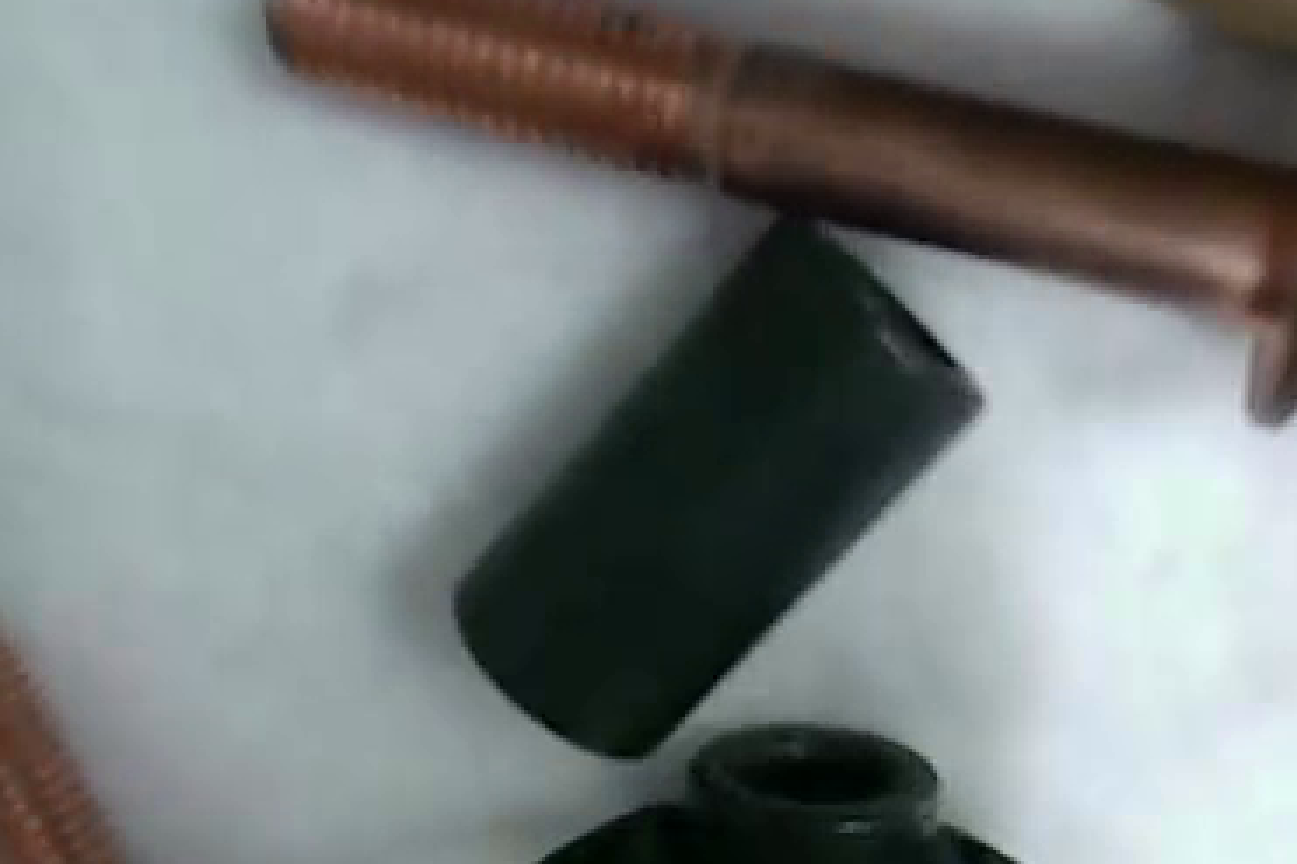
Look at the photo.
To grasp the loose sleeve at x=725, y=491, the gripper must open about 0.017 meters.
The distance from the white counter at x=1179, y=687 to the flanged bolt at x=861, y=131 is 0.043 meters.
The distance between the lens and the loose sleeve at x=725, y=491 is 0.099 meters.
